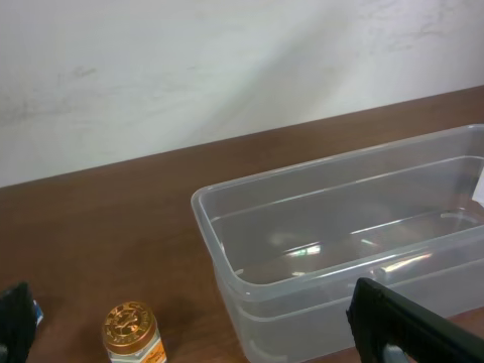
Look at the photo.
<question>Would a leftward sideways sweep of the gripper, in the camera's view, be the direction that could clip the jar?</question>
<answer>yes</answer>
<question>Is 'go left' good advice for getting the gripper to the jar, judging by the camera view?</question>
<answer>yes</answer>
<question>Panning which way, left or right, would bring the container at pixel x=372, y=213 through the centre of the view before it exits?</question>
<answer>right</answer>
<question>As a diptych made by cutting this image in two, which panel omits the part of the container at pixel x=372, y=213, left or right?</question>
<answer>left</answer>
